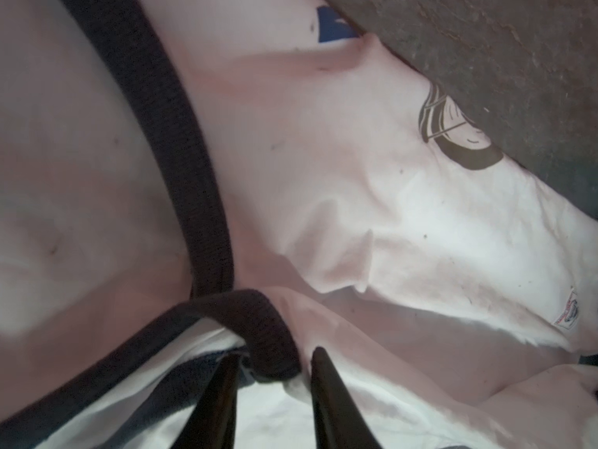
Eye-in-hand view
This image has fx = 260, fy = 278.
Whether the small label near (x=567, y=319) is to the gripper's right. Yep.
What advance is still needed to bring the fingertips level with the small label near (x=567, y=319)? 0.116 meters.
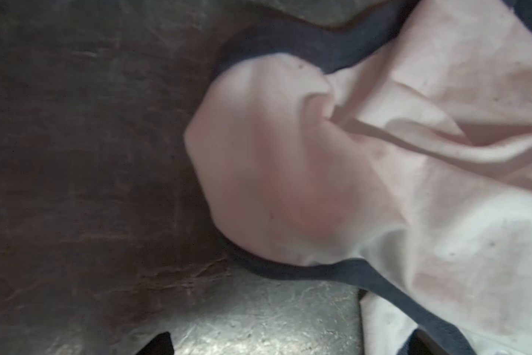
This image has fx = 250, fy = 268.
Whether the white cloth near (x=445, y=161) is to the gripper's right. Yep.
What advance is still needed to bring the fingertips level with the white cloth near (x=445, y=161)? 0.046 meters.
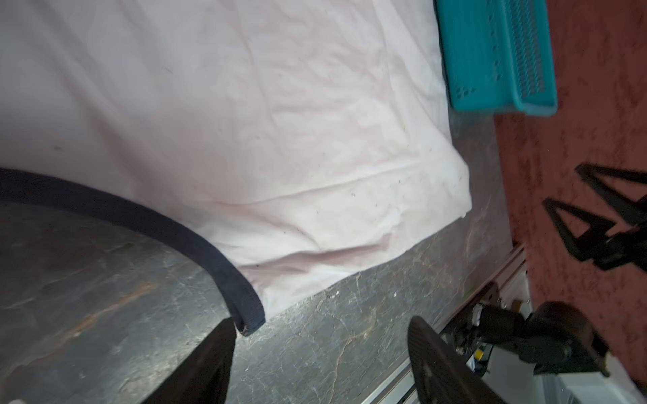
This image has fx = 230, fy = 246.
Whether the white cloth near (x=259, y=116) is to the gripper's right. Nope.
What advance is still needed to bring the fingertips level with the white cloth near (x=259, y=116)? 0.169 meters.
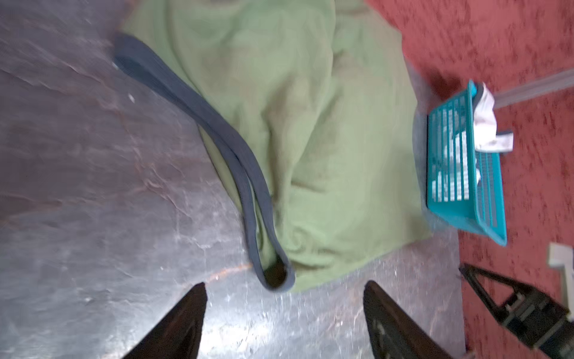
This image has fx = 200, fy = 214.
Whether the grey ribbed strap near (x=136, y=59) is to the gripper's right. Nope.
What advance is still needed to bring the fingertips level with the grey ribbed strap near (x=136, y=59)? 0.130 meters.
